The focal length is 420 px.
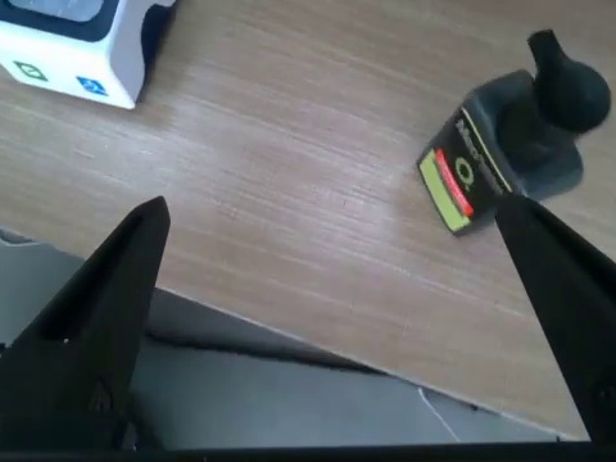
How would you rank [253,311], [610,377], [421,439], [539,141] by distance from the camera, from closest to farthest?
1. [610,377]
2. [539,141]
3. [253,311]
4. [421,439]

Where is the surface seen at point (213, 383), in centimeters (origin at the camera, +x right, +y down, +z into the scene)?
(-23.5, 37.8, 103.5)

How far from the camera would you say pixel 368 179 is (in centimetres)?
30.2

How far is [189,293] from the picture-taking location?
28.2 cm

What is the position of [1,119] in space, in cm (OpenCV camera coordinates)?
(-22.3, -8.1, 29.7)

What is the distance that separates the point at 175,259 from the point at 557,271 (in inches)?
9.48

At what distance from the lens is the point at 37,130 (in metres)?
0.297

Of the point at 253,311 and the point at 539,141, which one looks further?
the point at 253,311

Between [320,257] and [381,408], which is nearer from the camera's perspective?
[320,257]

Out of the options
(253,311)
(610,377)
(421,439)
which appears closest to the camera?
(610,377)

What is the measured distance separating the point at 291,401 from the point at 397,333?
825mm

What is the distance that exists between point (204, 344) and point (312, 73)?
0.881 metres

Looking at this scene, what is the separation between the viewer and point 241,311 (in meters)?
0.281

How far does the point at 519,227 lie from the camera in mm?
115

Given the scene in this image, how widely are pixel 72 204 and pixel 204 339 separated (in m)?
0.823

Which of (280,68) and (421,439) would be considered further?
(421,439)

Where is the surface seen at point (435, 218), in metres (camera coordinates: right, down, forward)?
(0.090, -0.009, 0.298)

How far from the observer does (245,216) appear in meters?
0.294

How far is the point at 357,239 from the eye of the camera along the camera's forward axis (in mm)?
294

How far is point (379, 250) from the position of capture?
0.293 metres

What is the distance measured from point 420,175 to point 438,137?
0.045m

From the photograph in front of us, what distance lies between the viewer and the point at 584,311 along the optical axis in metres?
0.086

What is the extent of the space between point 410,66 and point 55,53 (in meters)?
0.244
